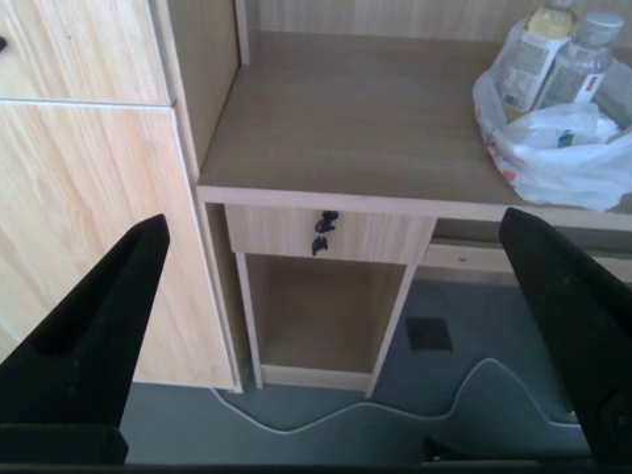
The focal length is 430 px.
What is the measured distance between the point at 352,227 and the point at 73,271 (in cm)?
45.4

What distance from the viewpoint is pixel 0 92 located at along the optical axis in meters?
0.454

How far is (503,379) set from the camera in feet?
3.638

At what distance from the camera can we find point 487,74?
67.0 centimetres

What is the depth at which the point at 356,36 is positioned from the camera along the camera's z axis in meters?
0.836

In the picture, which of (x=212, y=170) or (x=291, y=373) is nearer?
(x=212, y=170)

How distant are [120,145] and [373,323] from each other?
694 millimetres

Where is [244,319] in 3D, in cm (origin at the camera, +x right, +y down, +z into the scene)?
(-15.3, 17.7, 90.2)

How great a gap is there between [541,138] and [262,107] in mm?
390

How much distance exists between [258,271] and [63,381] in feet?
2.524

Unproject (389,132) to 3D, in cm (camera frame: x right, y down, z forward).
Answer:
(10.8, -15.4, 64.7)

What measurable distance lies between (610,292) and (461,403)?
1091 millimetres

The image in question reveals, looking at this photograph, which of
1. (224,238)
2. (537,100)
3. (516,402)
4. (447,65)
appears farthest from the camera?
(516,402)

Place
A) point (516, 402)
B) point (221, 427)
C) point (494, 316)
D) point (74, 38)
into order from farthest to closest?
point (494, 316)
point (516, 402)
point (221, 427)
point (74, 38)

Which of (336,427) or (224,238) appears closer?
(224,238)

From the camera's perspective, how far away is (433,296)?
1240mm

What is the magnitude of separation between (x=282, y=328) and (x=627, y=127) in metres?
0.761

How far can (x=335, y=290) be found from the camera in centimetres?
111.4

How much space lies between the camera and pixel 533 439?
1.029m

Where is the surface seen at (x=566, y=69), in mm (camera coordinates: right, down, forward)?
(286, -192, 510)

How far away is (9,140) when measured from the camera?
49.5 cm

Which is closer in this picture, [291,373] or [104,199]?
[104,199]

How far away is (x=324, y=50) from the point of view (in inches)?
31.41
